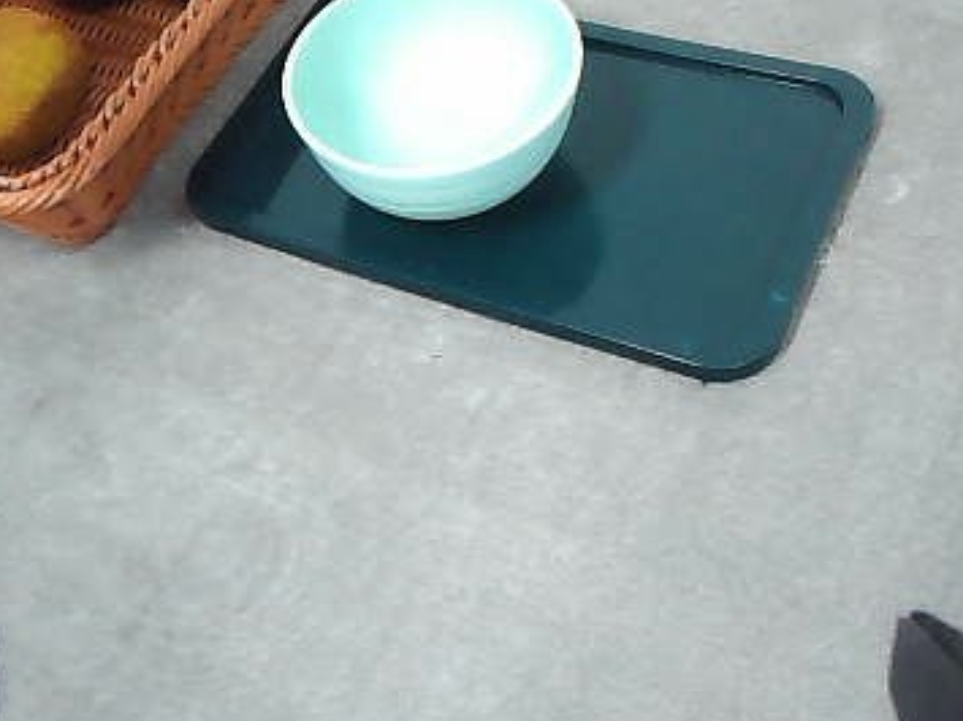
| gripper advance needed to reach the bowl at <435, 90> | 16.9 inches |
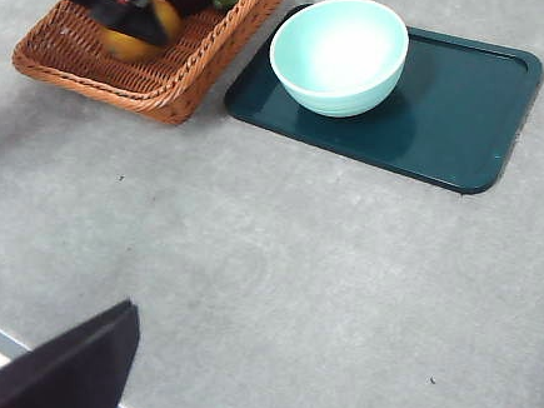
| gripper advance needed to reach the dark tray at <467, 114> | 14.8 inches |
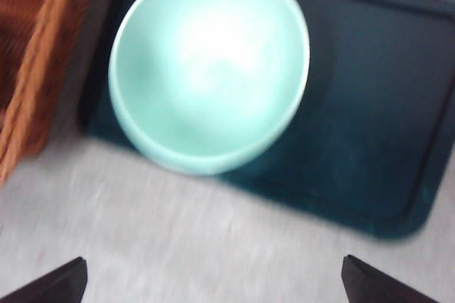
| gripper advance needed to reach the bowl at <208, 81> | 6.3 inches |
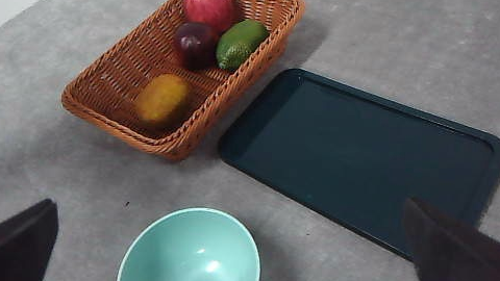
| gripper advance needed to reach the plate at <364, 154> | 13.1 inches |
